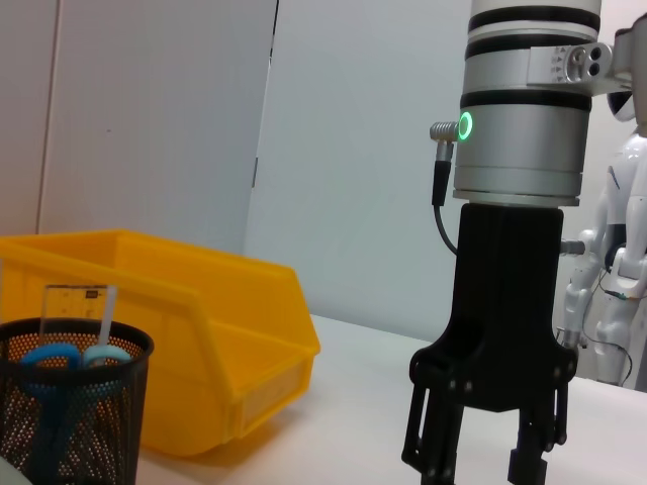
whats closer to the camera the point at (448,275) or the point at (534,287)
The point at (534,287)
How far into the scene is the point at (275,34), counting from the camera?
860 mm
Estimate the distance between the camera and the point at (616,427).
600 mm
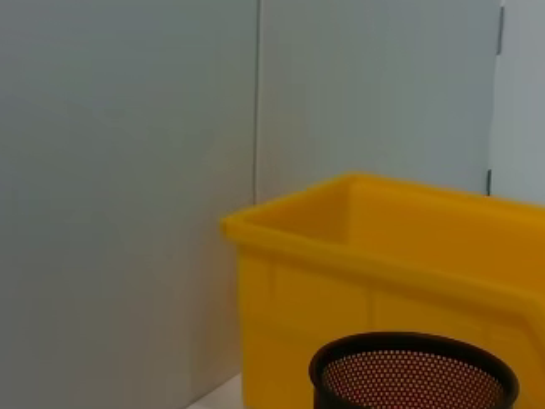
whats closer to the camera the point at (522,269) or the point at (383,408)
The point at (383,408)
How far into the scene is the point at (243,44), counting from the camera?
602 mm
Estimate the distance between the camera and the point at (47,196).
482 mm
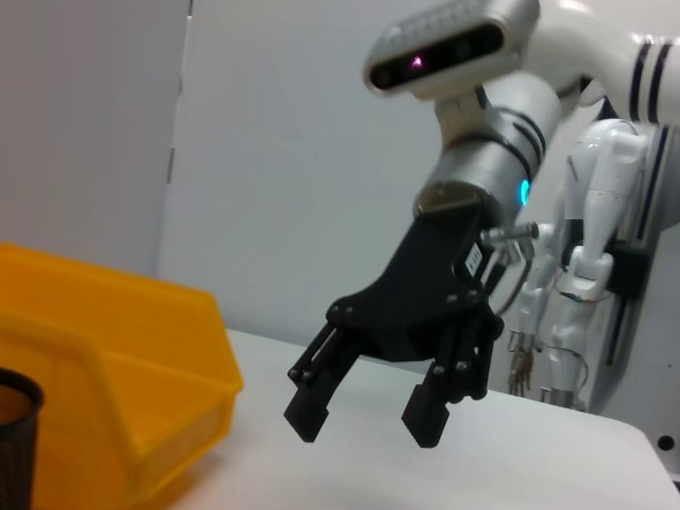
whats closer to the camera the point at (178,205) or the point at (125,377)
The point at (125,377)
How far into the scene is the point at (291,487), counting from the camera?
496 mm
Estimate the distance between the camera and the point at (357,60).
805 mm
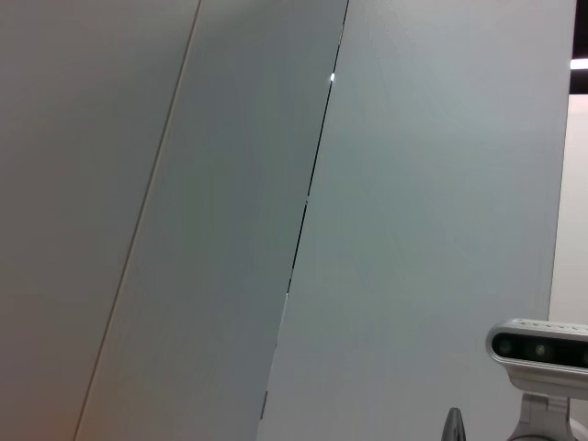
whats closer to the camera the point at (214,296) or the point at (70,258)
The point at (70,258)
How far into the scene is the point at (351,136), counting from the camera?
1007 mm
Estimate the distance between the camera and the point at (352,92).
1038 mm
